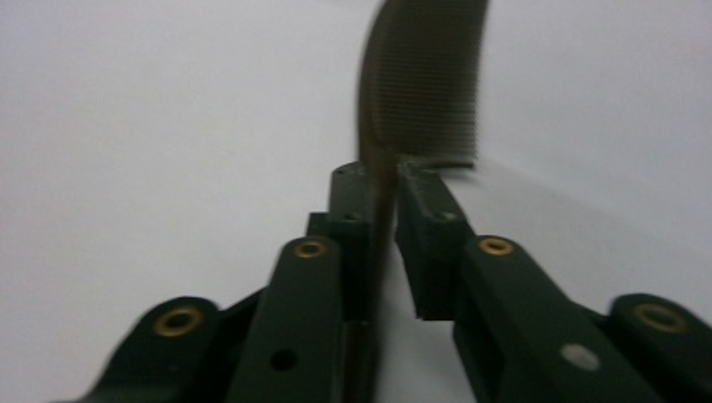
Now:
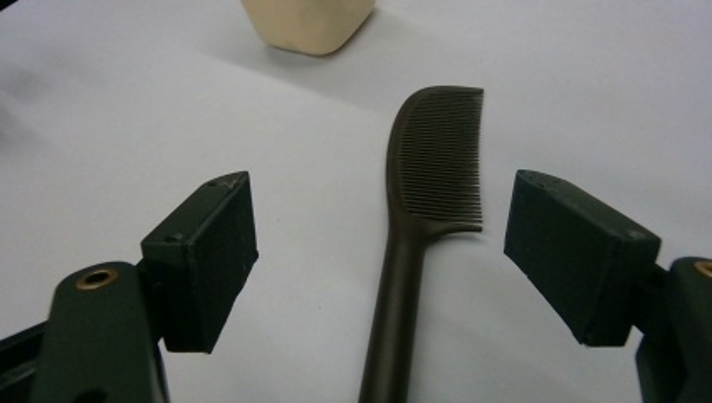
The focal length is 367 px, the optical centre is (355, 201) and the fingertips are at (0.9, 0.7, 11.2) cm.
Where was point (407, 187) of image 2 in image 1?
[383, 108]
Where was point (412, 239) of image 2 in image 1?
[383, 179]
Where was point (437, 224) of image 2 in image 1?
[417, 158]
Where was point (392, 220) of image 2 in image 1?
[362, 156]
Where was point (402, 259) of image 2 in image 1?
[371, 204]
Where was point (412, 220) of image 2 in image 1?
[385, 156]
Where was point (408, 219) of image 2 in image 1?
[381, 154]
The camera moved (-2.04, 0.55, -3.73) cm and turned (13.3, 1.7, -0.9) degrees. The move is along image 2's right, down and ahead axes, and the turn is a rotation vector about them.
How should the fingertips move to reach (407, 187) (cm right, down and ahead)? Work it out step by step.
Same point in image 1: (383, 108)
Lens distortion: small
Corrected for the turn = (383, 108) rotated by (-13.3, -1.7, 0.9) degrees = (372, 196)
Shift in x = 372 - 407 = -35 px
Pixels from centre = 372 - 355 = 17 px
Depth = (focal length · move right - pixels from centre · move ahead) / shift = (367 · (-2.04) - 17 · (-3.73)) / (-35) = (-748.68 - (-63.41)) / (-35) = -685.27 / (-35) = 19.6 cm
Right of the camera = (x - centre x) · depth / focal length = (407 - 355) · 19.6 / 367 = 2.8 cm
Down from the camera = (y - centre y) · depth / focal length = (187 - 201) · 19.6 / 367 = -0.7 cm
Offset = (right, down, depth) - fingertips = (2.8, -0.7, 19.6) - (0.9, 0.7, 11.2) = (1.9, -1.4, 8.4) cm
Between the fingers? no
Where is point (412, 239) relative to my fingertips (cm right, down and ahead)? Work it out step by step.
Same point in image 1: (383, 179)
Lens distortion: small
Corrected for the turn = (383, 179) rotated by (-13.3, -1.7, 0.9) degrees = (372, 265)
Shift in x = 372 - 412 = -40 px
Pixels from centre = 372 - 355 = 17 px
Depth = (focal length · move right - pixels from centre · move ahead) / shift = (367 · (-2.04) - 17 · (-3.73)) / (-40) = (-748.68 - (-63.41)) / (-40) = -685.27 / (-40) = 17.1 cm
Right of the camera = (x - centre x) · depth / focal length = (412 - 355) · 17.1 / 367 = 2.7 cm
Down from the camera = (y - centre y) · depth / focal length = (239 - 201) · 17.1 / 367 = 1.8 cm
Offset = (right, down, depth) - fingertips = (2.7, 1.8, 17.1) - (0.9, 0.7, 11.2) = (1.8, 1.1, 5.9) cm
Between the fingers? no
